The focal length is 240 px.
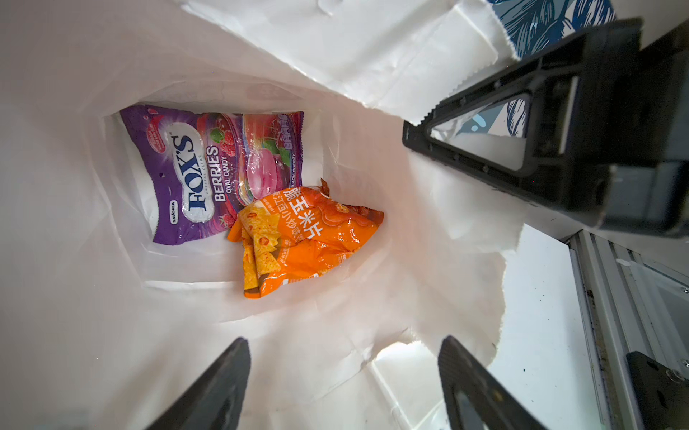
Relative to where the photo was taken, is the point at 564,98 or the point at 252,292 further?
the point at 252,292

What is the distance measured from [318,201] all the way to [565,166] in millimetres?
208

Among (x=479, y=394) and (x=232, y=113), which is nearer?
(x=479, y=394)

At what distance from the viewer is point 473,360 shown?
78mm

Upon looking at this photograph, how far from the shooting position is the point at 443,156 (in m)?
0.119

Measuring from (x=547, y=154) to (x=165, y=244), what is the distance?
303 millimetres

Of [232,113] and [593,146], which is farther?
[232,113]

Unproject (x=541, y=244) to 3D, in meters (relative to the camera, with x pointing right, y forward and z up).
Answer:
(0.315, 0.383, -0.051)

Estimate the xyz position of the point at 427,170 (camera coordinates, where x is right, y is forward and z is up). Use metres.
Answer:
(0.046, 0.133, 0.020)

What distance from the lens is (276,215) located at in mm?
254

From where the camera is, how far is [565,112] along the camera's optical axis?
8.5 centimetres

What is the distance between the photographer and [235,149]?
24.8 cm

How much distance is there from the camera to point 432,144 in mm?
122

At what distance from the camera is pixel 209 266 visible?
24.8cm

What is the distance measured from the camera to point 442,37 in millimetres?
86

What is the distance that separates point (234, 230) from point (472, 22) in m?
0.260

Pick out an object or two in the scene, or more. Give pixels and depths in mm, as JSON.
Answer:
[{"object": "purple packet", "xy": [209, 167], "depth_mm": 240}, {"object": "orange packet", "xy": [302, 239], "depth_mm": 248}]

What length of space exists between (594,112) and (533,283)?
0.325 m
